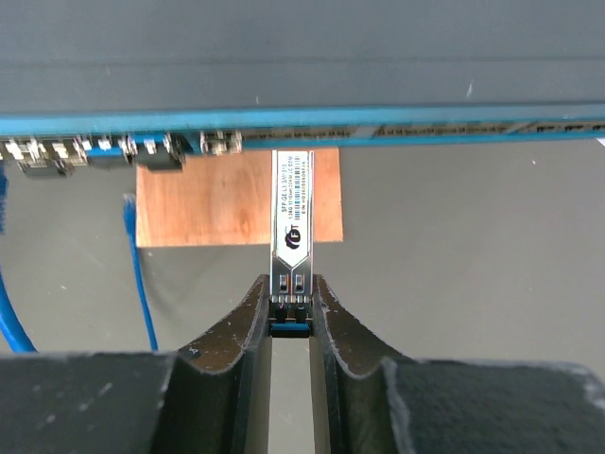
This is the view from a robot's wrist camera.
the switch at (285, 57) distance from the spot at (423, 340)	39 centimeters.
sensor-to-switch at (285, 57) distance	12 centimeters.
lens-to-spot at (343, 280) distance	42 centimeters.
depth at the spot at (257, 153)	41 centimeters.
more distant of the spot at (423, 340) / the spot at (105, 25)	The spot at (423, 340).
the spot at (106, 190) observed depth	40 centimeters.
the spot at (343, 333)-to-spot at (544, 288) depth gap	36 centimeters.
